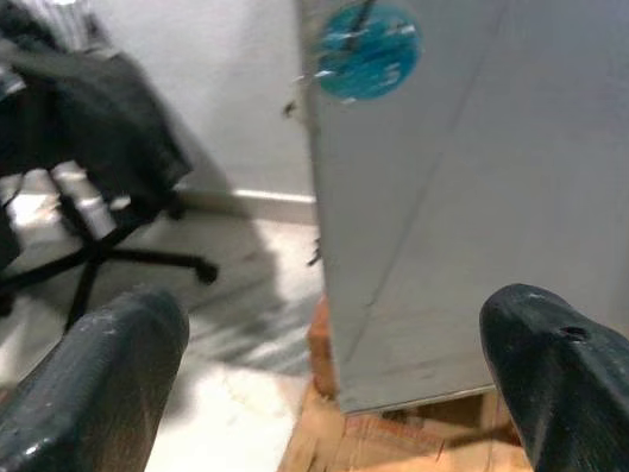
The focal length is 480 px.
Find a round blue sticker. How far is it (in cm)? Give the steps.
Location: (366, 48)
Edge pixels: (318, 39), (414, 67)
Size in pixels = √((414 − 318)² + (67 − 39)²) = 100 px
Physical size ≈ 7.4 cm
Depth = focal length × physical size ÷ size in pixels = 480 × 7.4 ÷ 100 = 35.5 cm
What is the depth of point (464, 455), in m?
0.848
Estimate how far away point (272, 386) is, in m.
0.987
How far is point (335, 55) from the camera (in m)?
0.342
